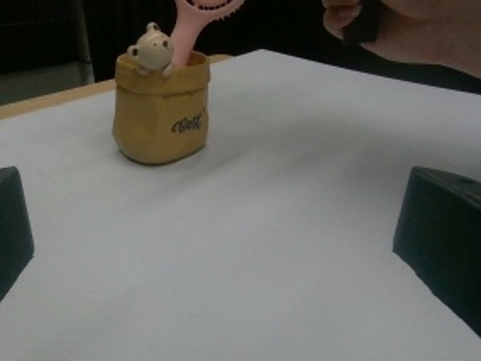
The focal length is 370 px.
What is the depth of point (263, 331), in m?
0.177
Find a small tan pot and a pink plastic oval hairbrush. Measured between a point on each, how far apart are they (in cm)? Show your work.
Small tan pot: at (161, 124), depth ≈ 28.7 cm
Pink plastic oval hairbrush: at (195, 16), depth ≈ 26.9 cm
Gap in the image plane ≈ 8.1 cm
Depth gap = 28.7 − 26.9 = 1.8 cm
Straight-line distance = √(gap in the image plane² + depth gap²) = √(8.1² + 1.8²) = 8.3 cm
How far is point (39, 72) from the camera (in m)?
1.711
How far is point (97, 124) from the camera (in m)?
0.381
